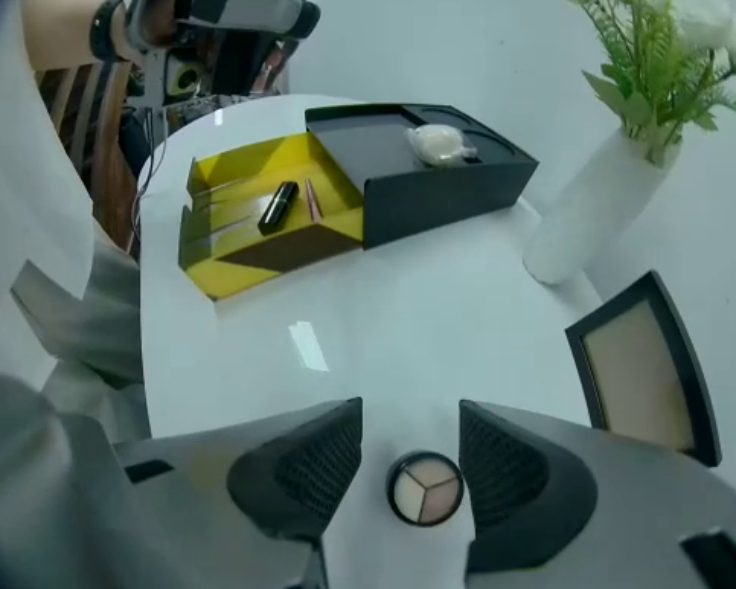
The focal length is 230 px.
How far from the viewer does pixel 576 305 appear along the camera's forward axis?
203 mm

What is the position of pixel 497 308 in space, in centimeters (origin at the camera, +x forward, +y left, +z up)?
(20.2, -12.6, -1.5)

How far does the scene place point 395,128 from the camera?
26.5 centimetres

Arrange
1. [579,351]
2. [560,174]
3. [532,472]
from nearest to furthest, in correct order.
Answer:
1. [532,472]
2. [579,351]
3. [560,174]

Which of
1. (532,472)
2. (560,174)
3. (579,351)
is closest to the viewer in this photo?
(532,472)

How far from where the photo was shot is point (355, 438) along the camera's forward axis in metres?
0.109

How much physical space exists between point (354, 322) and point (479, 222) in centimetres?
20.5

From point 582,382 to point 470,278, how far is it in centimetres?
15.9

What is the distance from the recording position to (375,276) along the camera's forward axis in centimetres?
21.9

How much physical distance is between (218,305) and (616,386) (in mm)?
364

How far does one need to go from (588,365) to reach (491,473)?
0.175 m

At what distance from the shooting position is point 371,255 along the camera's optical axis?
23.2 cm

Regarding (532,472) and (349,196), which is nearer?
(532,472)

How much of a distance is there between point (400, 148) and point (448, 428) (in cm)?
27.9

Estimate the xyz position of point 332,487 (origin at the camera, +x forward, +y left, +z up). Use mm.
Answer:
(88, 19, -87)

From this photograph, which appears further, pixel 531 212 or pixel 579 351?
pixel 531 212

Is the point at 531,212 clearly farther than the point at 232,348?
Yes

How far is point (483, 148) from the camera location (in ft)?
0.760

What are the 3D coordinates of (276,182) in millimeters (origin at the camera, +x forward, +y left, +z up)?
(283, 124, 145)

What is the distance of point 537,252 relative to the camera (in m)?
0.206

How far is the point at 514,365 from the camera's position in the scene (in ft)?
0.569

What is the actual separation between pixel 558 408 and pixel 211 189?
1.547ft

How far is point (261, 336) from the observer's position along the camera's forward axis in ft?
0.622
